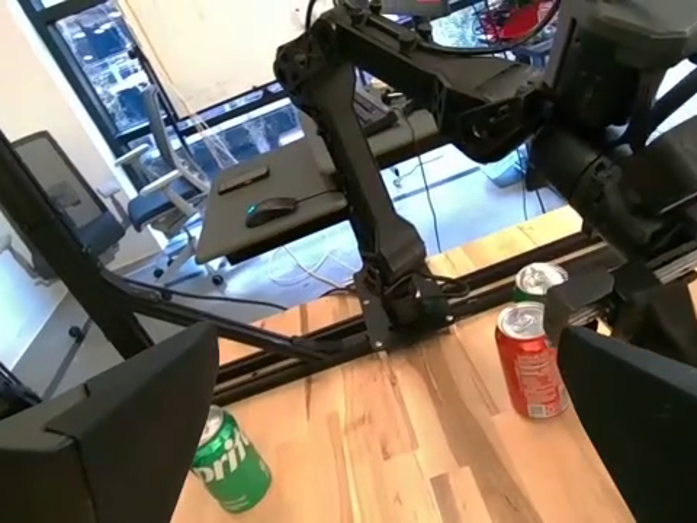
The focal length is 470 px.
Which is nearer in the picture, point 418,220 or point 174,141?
point 418,220

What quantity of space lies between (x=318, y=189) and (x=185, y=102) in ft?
7.486

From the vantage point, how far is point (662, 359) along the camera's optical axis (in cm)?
8.4

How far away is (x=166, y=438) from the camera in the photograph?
8.1cm

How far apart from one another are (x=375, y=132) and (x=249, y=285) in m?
1.800

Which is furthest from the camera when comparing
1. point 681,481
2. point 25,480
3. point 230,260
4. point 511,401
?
point 230,260

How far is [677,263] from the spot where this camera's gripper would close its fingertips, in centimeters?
23.1

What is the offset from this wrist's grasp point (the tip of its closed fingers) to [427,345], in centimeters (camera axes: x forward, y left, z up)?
(55.6, -10.0, -10.0)

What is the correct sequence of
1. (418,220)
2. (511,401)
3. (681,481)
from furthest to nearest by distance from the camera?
(418,220)
(511,401)
(681,481)

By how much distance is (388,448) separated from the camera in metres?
0.546

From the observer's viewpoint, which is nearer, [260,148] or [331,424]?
[331,424]

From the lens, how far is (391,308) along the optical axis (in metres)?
0.675

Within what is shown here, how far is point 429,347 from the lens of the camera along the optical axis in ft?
2.160

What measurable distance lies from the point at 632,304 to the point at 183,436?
0.786 feet

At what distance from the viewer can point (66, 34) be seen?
303.5 centimetres

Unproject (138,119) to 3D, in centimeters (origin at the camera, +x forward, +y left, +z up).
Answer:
(332.8, 147.9, 99.9)

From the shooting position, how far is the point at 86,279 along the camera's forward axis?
57.3 centimetres

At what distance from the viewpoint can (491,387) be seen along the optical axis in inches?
22.31

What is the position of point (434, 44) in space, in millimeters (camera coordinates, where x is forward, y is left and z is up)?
(394, -73, 183)

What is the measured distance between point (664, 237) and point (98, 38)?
142.60 inches

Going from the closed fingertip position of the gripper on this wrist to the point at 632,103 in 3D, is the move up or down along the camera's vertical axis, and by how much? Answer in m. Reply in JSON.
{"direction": "up", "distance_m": 0.112}

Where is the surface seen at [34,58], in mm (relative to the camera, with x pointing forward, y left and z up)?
(2837, 1893, 1220)

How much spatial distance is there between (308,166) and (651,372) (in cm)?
120.3

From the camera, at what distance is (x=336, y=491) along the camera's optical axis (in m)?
0.522

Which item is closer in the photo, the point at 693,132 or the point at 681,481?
the point at 681,481

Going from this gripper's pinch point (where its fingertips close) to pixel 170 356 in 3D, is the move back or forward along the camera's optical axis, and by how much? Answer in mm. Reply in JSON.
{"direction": "back", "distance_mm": 25}

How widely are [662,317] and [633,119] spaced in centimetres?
12.2
